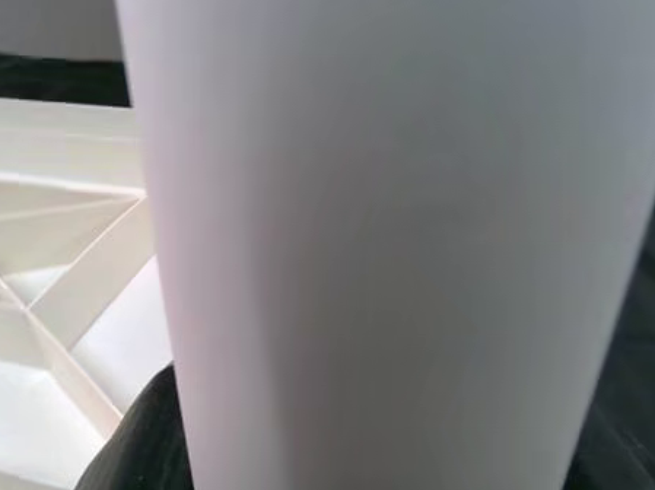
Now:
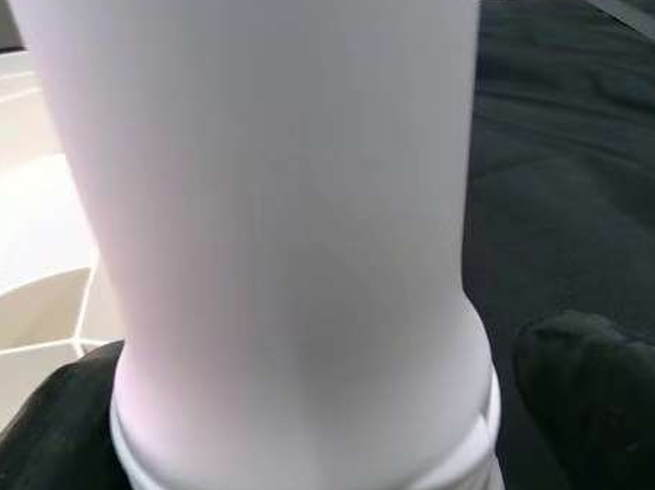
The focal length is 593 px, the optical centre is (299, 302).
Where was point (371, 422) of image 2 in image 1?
out of view
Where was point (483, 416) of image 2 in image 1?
out of view
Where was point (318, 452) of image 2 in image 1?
out of view
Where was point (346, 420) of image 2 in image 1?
out of view
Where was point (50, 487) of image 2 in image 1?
on the gripper
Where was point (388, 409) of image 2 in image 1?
out of view
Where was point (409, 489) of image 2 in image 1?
out of view
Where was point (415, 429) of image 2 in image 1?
out of view
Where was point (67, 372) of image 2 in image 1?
on the gripper
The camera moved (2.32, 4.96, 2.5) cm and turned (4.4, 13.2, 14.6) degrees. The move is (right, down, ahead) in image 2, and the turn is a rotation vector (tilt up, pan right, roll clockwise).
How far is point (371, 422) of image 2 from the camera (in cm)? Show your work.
In image 1: out of view, so can't triangulate
Depth by eye ≈ 5.6 cm
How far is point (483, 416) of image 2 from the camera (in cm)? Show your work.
In image 1: out of view, so can't triangulate
Depth by eye ≈ 6.3 cm
